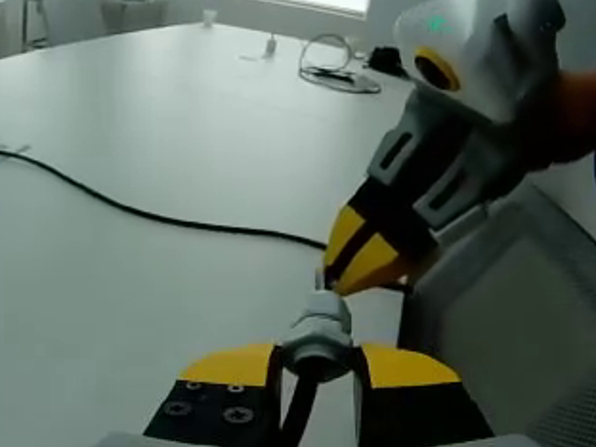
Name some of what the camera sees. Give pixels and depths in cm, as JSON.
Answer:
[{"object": "gland", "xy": [316, 331], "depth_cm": 11.8}]

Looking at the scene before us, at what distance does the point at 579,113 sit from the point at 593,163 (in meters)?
2.125

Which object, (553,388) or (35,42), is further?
(35,42)

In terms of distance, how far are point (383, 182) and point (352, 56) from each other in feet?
5.345

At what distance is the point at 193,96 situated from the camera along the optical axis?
2.798 feet

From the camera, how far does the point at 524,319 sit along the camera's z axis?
279mm

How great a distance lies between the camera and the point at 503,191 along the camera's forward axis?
199 mm

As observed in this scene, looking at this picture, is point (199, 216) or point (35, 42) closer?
point (199, 216)

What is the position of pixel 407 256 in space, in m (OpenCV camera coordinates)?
(0.060, 0.019, 0.217)

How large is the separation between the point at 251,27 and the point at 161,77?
5.560 feet

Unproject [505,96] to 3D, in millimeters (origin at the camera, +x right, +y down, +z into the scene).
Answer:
(96, -56, 162)

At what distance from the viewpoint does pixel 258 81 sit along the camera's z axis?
3.489 feet

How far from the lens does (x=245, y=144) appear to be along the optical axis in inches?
26.60

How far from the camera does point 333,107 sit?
94.5 centimetres

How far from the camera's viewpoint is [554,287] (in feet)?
0.865

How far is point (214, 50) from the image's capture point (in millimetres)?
1360

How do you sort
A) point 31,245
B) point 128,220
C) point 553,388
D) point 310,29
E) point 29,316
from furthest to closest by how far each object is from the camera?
1. point 310,29
2. point 128,220
3. point 31,245
4. point 29,316
5. point 553,388

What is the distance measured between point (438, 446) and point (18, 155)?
2.093 ft
